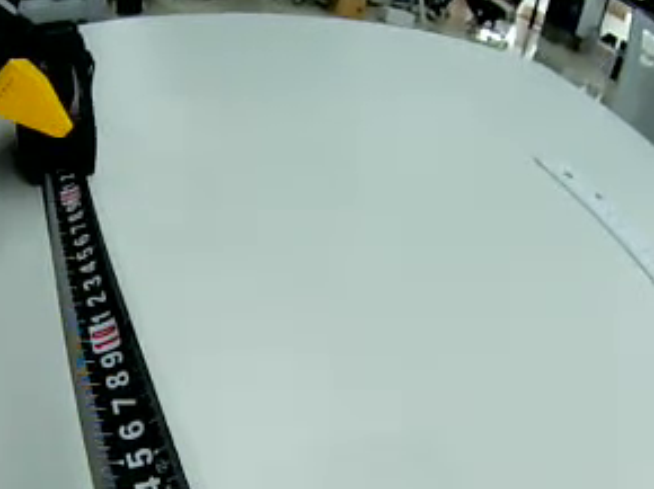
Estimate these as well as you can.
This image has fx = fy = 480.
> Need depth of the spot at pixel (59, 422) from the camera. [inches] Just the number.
5.2
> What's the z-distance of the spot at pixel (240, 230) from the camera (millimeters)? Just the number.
231
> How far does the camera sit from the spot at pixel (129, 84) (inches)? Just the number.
14.2
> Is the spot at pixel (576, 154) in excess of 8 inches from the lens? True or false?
True
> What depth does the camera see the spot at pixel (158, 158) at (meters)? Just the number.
0.271
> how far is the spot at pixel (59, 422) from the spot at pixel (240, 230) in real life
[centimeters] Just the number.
12.6
